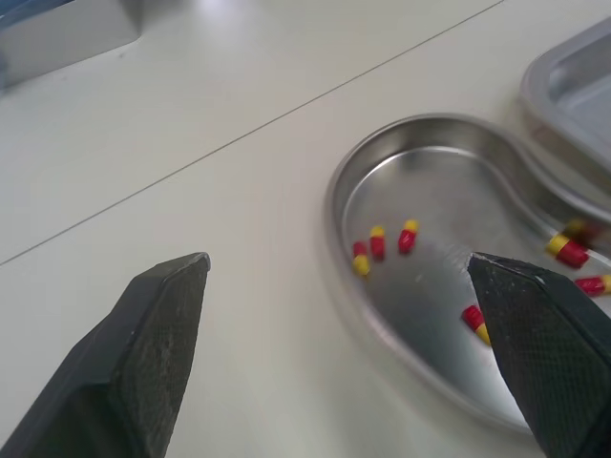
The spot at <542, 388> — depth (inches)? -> About 2.8 in.
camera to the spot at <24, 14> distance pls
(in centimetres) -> The camera is 33.6 cm from the spot at <24, 14>.
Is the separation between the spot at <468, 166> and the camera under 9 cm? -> no
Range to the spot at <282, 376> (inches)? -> Roughly 7.1 in from the viewpoint.
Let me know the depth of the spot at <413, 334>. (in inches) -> Depth: 7.0 in.
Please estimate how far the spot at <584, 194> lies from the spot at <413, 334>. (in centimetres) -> roughly 11.9 cm
